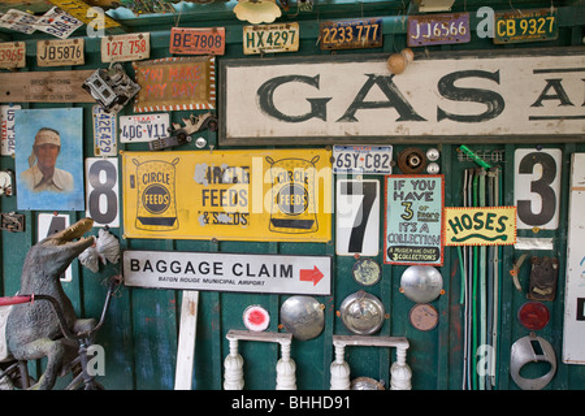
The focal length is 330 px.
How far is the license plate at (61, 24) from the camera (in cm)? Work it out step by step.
Opposite edges: (34, 26), (82, 23)
Actual size: about 38.6 cm
Size in pixels = sqrt((82 - 34)^2 + (26 - 23)^2) = 48 px
Depth = focal length * actual size / size in pixels = 330 * 38.6 / 48 = 265.4 cm
